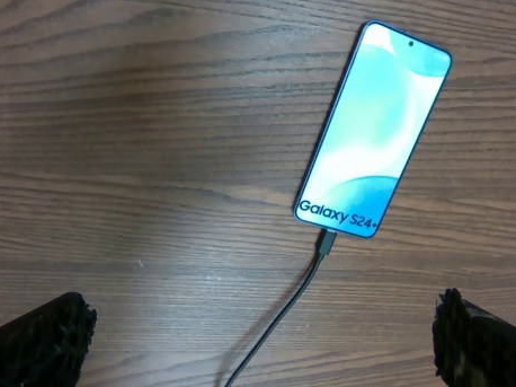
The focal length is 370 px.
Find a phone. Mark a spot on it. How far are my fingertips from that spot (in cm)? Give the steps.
Where the fingertips would meet: pixel (264, 314), depth ≈ 9.5 cm
Phone: pixel (398, 69), depth ≈ 27.4 cm
Ahead = object depth - fingertip depth = 27.4 - 9.5 = 17.9 cm
Right of the fingertips ≈ 9.9 cm
Down from the fingertips ≈ -12.1 cm
Distance = √(ahead² + right² + down²) = √(17.9² + 9.9² + (-12.1)²) = 23.8 cm
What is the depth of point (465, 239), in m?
0.342
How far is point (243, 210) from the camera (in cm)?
30.0
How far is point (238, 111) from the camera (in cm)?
27.5
